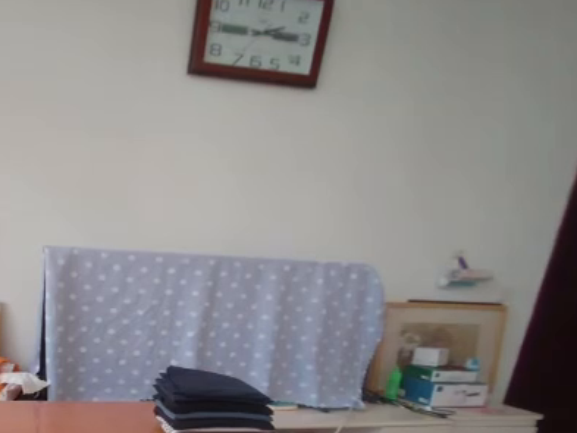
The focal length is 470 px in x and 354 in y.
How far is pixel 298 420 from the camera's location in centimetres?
173.4

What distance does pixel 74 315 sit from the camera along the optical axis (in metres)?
1.451

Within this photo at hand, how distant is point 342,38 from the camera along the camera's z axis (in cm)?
232.1

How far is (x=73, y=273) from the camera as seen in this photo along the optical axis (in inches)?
57.41

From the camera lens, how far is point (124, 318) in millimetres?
1544

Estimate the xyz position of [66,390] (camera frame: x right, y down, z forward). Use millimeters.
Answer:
(-714, 764, 1413)

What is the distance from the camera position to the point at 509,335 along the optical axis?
2.853m

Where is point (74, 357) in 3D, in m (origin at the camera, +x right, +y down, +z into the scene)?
(-0.668, 0.585, 1.417)

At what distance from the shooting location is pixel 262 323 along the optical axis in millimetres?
1847

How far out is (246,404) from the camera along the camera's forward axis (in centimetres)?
79.4

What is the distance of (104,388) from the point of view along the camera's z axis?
1477 millimetres
